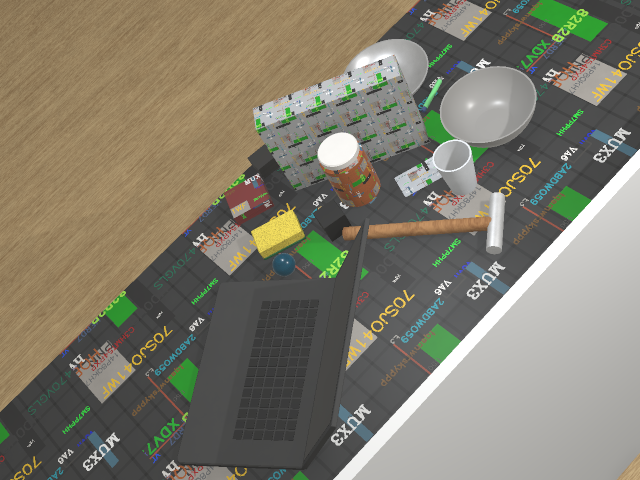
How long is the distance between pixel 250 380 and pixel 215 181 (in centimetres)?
127.6

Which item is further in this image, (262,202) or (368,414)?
(262,202)

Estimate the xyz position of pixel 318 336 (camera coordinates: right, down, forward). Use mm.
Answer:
(-3, 167, 1712)

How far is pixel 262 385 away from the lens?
169.8cm

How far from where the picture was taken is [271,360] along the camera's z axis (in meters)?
1.719

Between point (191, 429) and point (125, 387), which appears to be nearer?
point (191, 429)

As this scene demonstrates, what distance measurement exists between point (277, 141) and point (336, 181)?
0.133 m

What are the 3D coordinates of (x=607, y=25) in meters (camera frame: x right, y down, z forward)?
(0.543, -0.405, 1.870)

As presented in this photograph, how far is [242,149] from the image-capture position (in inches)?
115.57

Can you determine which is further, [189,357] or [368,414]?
[189,357]

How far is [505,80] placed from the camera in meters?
1.838

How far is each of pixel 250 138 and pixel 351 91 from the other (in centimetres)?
123.7

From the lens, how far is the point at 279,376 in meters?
1.695

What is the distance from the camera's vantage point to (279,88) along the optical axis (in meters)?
3.019

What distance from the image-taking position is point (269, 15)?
322.1 centimetres

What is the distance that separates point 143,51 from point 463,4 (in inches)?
62.96

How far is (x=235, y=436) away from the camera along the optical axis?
166.3 cm
